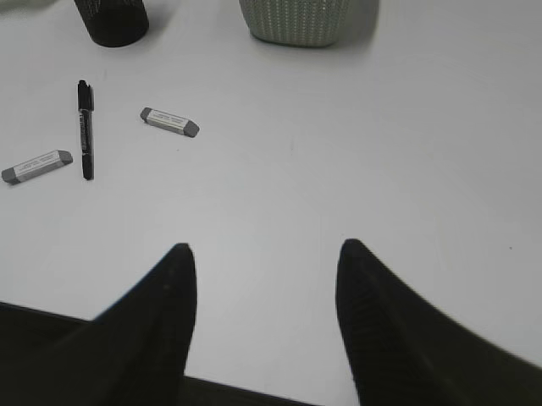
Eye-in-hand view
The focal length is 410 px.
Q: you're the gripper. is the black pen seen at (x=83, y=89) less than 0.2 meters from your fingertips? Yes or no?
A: No
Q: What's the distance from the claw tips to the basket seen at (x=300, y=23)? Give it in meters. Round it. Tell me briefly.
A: Distance is 0.43 meters.
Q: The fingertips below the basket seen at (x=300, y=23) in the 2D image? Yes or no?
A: Yes.
